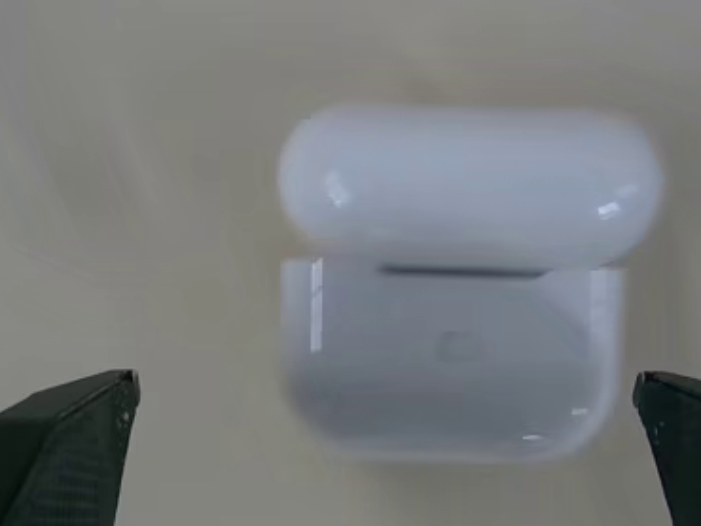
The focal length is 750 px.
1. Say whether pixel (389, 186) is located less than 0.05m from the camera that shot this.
no
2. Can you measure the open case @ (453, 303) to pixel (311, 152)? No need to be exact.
about 0.03m
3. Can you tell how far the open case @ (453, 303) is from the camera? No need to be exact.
about 0.10m
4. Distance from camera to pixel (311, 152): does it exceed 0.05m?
yes
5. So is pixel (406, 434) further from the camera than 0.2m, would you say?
no
